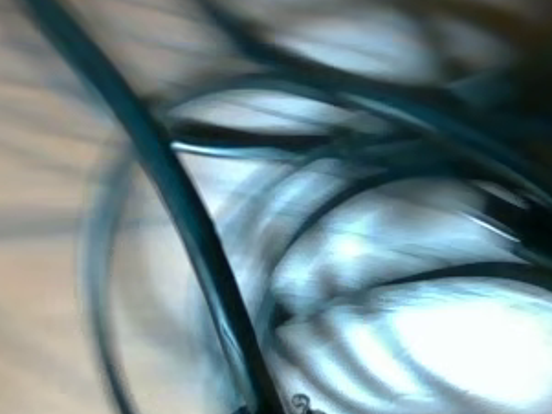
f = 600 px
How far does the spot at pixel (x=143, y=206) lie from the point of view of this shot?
approx. 5.5 inches
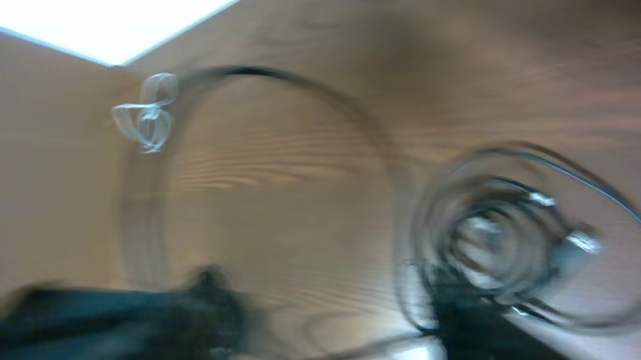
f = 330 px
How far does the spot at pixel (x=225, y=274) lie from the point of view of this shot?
approx. 21.9 inches
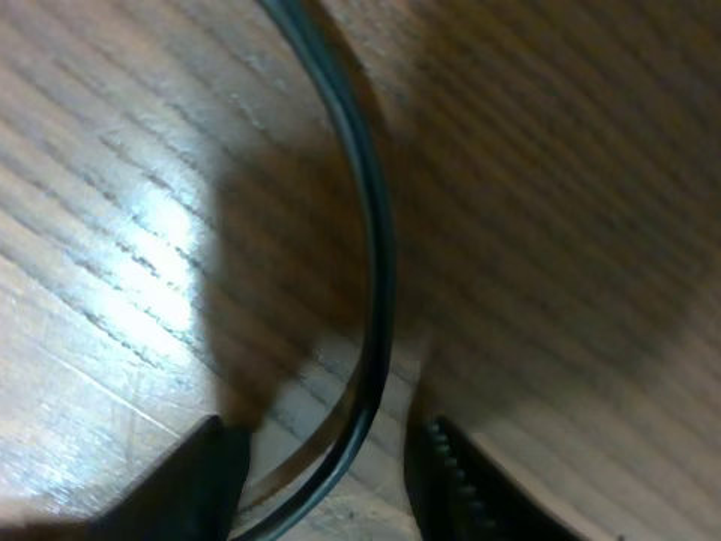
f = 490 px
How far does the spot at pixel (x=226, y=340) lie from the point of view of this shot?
approx. 3.6 inches
